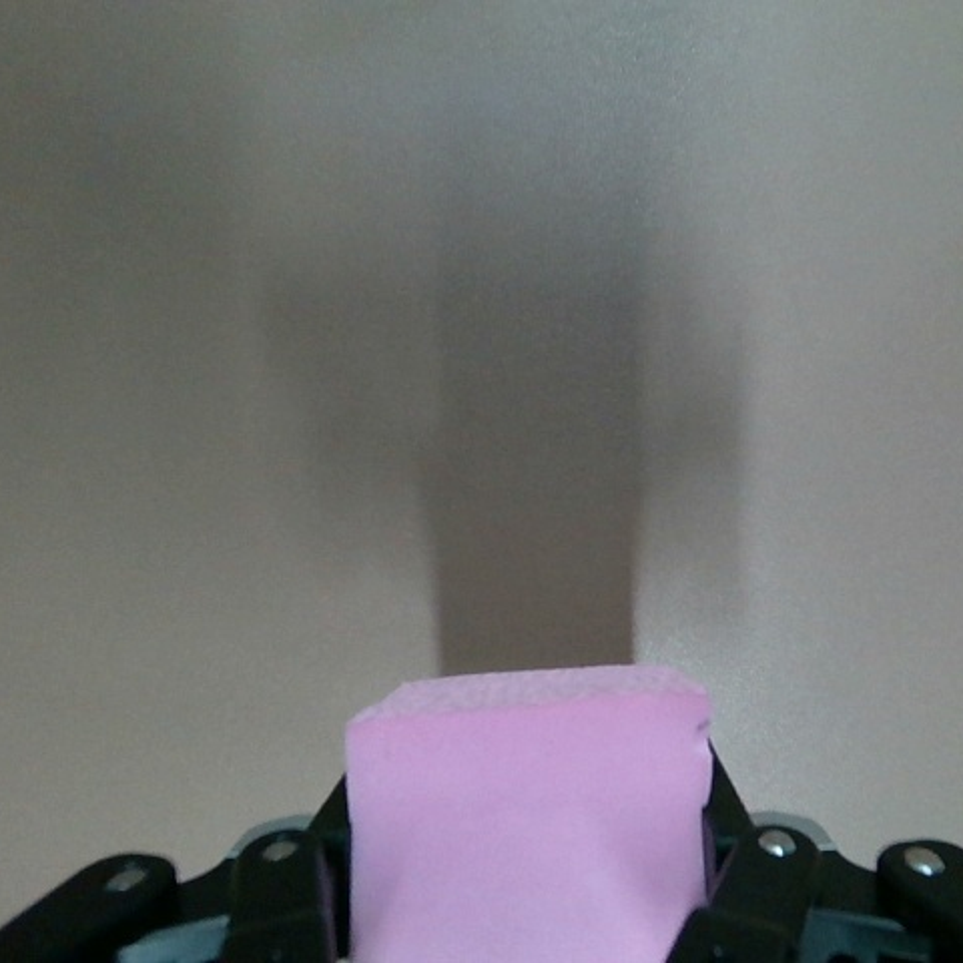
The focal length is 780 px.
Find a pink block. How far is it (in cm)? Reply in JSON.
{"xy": [528, 803], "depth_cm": 11.6}
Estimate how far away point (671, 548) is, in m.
0.243
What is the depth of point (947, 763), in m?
0.245
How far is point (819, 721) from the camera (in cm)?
24.5
